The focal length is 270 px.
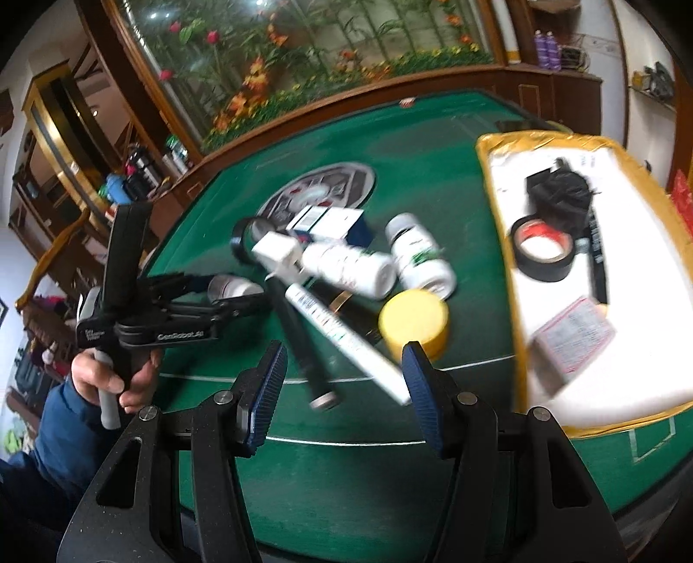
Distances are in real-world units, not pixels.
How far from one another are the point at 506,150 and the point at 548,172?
0.287ft

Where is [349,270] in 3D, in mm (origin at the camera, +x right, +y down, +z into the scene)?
(5, -9, 203)

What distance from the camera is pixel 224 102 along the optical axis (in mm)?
1143

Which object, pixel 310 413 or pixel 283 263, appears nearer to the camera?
pixel 310 413

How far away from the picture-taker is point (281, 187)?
17.18 inches

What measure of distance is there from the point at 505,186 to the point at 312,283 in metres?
0.224

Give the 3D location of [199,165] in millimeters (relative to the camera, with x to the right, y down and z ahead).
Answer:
(-867, -707, 1337)

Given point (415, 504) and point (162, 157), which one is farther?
point (162, 157)

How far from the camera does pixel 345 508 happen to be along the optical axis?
0.117 meters

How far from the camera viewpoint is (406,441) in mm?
135

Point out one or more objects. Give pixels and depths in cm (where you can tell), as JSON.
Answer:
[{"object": "tray", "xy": [498, 147], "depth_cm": 23.4}, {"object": "marker", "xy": [342, 342], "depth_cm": 17.8}, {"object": "bottle", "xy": [230, 286], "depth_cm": 24.5}, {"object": "red-cored tape roll", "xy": [544, 249], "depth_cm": 16.9}, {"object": "small printed box", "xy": [574, 335]}]

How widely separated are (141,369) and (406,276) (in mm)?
230

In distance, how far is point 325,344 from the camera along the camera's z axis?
20.1cm

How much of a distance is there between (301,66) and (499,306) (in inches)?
56.74

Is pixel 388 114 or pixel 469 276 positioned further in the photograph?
pixel 388 114

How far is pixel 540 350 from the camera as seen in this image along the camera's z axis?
0.346 feet

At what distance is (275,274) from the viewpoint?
9.99 inches

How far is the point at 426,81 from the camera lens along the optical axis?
0.964 meters
